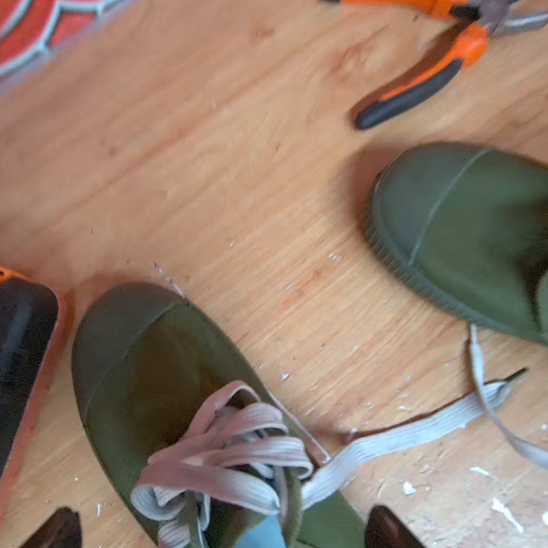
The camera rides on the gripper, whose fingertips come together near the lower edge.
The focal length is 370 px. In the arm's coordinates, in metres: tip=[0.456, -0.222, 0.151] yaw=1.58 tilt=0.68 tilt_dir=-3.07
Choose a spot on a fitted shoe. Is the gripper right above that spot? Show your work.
Fitted shoe: pixel (172, 397)
Going straight down, the gripper lands at: (227, 486)
Gap right in the picture ~ -0.030 m
Gap up in the picture ~ 0.031 m
Picture right, in the arm's axes = (cos(yaw), sin(yaw)) = (cos(1.58), sin(1.58)) = (-0.009, 1.000)
Picture up, in the arm's axes = (-sin(yaw), cos(yaw)) = (-1.000, -0.009)
Move = gap right * picture right + gap up * picture up = -0.030 * (-0.009, 1.000) + 0.031 * (-1.000, -0.009) = (-0.031, -0.030) m
Goal = tip + move = (0.456, -0.222) + (-0.031, -0.030) = (0.425, -0.252) m
Length of the move = sqrt((-0.031)**2 + (-0.030)**2) = 0.043 m
Lined up (within 0.02 m)? 0.043 >= 0.02, so no
